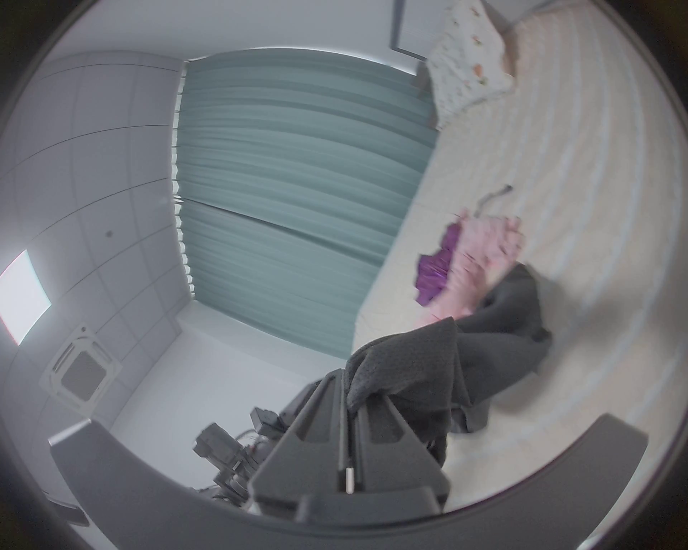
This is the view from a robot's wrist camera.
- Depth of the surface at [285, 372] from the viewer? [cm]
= 235.5
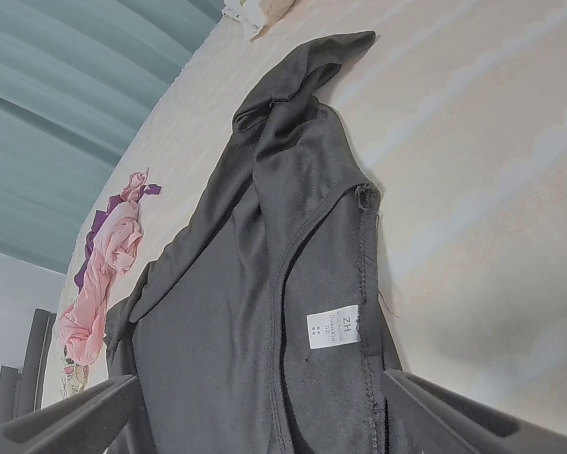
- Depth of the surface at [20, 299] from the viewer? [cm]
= 178.1
